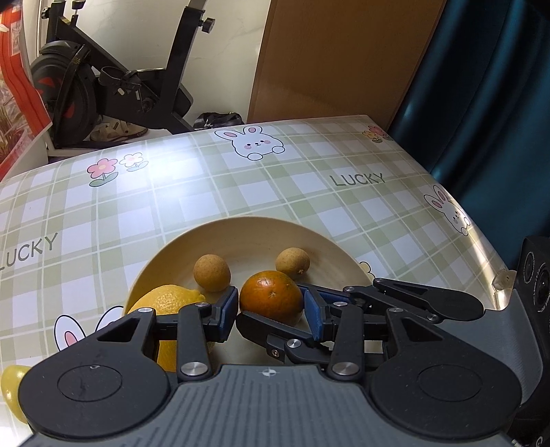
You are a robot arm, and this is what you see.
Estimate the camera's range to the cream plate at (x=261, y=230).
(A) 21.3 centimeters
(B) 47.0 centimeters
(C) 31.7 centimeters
A
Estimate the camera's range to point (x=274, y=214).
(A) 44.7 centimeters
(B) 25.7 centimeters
B
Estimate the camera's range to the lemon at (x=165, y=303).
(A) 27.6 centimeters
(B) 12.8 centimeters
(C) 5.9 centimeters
B
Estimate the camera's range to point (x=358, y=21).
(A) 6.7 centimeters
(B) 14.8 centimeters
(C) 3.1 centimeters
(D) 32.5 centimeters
D
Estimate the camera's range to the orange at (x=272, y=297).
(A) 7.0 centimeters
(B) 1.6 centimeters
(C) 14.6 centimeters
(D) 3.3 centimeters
C
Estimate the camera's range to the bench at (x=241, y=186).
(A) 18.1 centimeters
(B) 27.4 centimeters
B
